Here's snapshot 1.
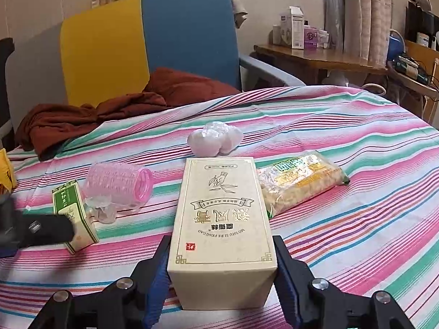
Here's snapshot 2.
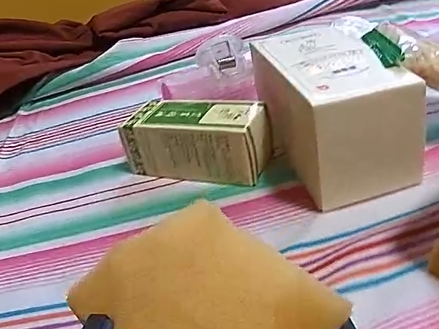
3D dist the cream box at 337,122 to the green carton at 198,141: 3 in
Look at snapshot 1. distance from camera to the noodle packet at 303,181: 7 in
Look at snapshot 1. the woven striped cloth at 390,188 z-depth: 8 in
